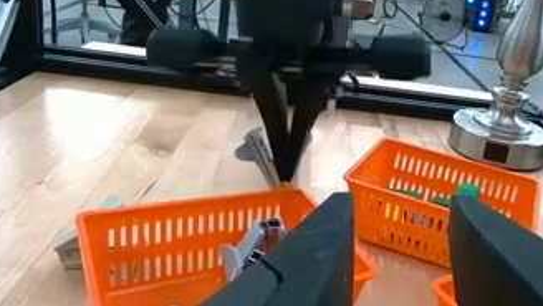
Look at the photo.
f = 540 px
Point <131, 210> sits 35.2 centimetres from the camera.
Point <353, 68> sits 35.6 centimetres from the camera.
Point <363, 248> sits 43.2 centimetres from the camera.
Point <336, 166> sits 57.4 centimetres from the camera.
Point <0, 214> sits 44.4 centimetres from the camera.
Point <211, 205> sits 37.2 centimetres from the camera.
